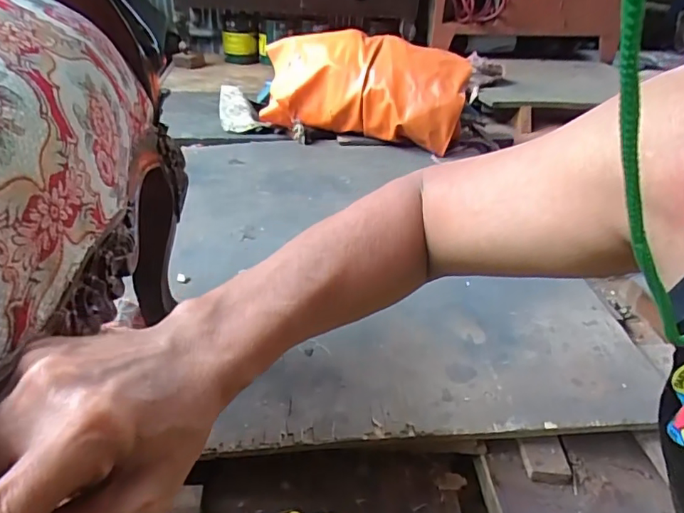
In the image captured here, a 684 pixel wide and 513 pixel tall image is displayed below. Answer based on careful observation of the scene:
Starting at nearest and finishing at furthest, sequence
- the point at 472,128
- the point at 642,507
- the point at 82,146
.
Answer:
the point at 82,146, the point at 642,507, the point at 472,128

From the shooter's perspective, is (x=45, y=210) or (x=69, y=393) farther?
(x=45, y=210)

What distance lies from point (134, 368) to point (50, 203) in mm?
127

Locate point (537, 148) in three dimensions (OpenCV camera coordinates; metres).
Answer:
(0.116, -0.064, 0.315)

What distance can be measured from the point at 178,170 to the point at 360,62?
2.867 ft

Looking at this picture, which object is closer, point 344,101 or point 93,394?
point 93,394

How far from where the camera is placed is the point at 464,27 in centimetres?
260.8

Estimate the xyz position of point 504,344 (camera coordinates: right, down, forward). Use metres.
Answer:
(0.236, 0.128, 0.773)

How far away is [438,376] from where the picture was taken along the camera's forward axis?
2.361 feet

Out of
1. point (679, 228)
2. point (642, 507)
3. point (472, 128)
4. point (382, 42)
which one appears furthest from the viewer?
point (472, 128)

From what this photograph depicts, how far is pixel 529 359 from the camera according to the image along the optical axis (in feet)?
2.454

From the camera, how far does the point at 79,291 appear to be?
34.1 cm

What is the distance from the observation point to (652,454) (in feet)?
2.198

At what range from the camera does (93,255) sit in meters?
0.352

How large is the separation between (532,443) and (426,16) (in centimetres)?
241.8

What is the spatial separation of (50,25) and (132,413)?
0.333 meters

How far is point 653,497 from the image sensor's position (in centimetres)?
63.2

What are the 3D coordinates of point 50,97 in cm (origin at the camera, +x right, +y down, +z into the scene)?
(-18.1, -9.9, 32.5)

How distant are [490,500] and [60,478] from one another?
1.841ft

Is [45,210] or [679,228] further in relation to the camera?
[45,210]

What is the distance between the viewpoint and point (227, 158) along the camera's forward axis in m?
1.390

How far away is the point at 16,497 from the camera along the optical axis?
17.8 centimetres

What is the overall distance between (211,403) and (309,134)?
4.200ft
